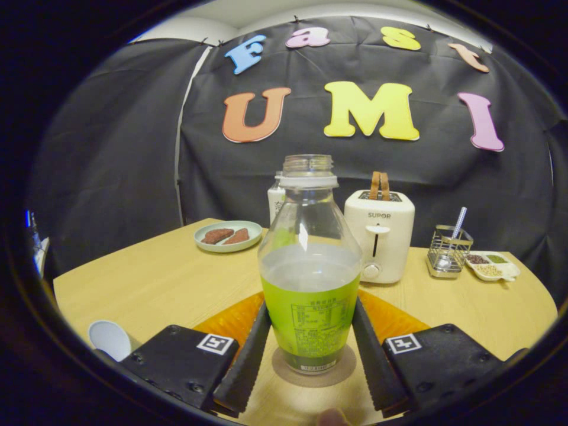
How much extra depth does the white toaster at (378, 236) have over the orange mat at (234, 319) (meters)?
=> The white toaster at (378, 236) sits deeper in the scene than the orange mat at (234, 319), by 0.195 m.
Guess how far pixel (307, 119) is from the lens. In meters, please.
=> From the look of it, pixel (307, 119) is 0.593 m from the camera.
Calculate the distance from pixel (415, 200) to the plate at (228, 236). In meters, please.
=> Pixel (415, 200) and the plate at (228, 236) are 0.610 m apart.
Quick check: how far is the bottle at (309, 277) from pixel (307, 119) (meters)?
=> distance from the bottle at (309, 277) to pixel (307, 119) is roughly 0.650 m
Tell me the distance from the camera to the plate at (228, 236). In meters, please.
=> Relative to the camera, the plate at (228, 236) sits at a depth of 0.594 m.
Along the viewing direction, how far away is the bottle at (309, 277) (meters)?
=> The bottle at (309, 277) is at a depth of 0.098 m.
please estimate depth for pixel (451, 147)
In meters, please.
=> From where the picture was taken, pixel (451, 147) is about 0.388 m away.
Okay, how far behind pixel (362, 113) does pixel (214, 156) sit (meters)?
=> Behind pixel (362, 113), at a greater camera distance, sits pixel (214, 156), by 0.249 m.
